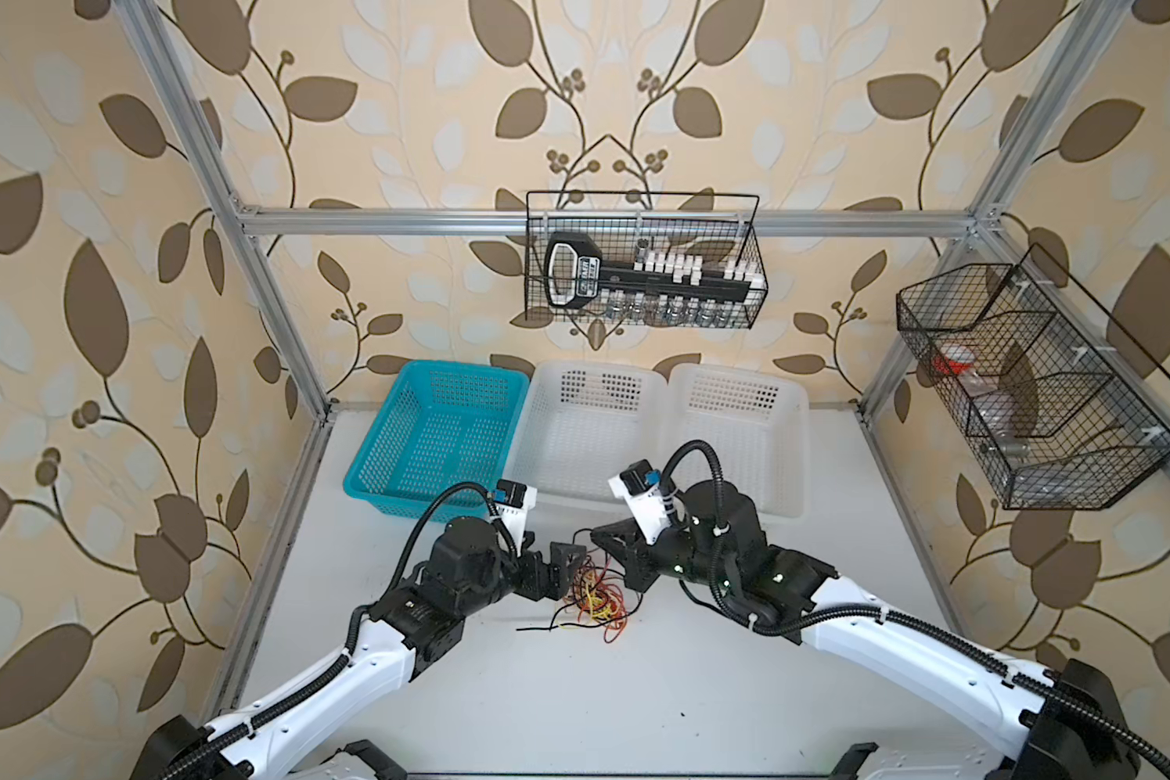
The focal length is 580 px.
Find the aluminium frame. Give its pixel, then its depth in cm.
(262, 266), 99.8 cm
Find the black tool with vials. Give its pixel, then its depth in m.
(665, 285), 0.838 m
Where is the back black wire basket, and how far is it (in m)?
(593, 257), 0.831 m
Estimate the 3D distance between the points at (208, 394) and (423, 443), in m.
0.384
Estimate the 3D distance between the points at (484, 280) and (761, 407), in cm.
59.9
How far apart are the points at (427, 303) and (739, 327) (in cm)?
56.2
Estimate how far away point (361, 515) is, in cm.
104.3
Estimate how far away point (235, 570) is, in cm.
98.1
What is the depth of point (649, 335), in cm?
112.1
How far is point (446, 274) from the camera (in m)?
1.018
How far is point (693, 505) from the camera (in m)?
0.596
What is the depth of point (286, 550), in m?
1.030
